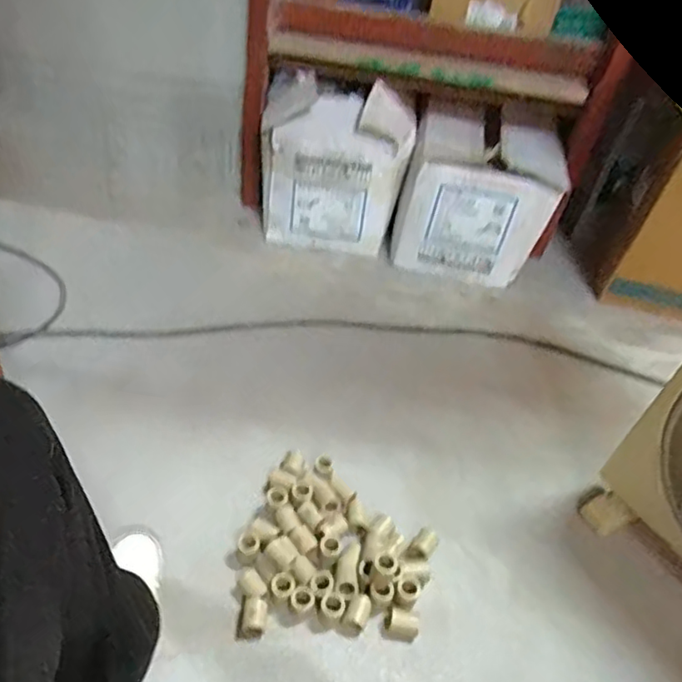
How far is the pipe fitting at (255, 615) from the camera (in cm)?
73.0
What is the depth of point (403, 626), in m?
0.72
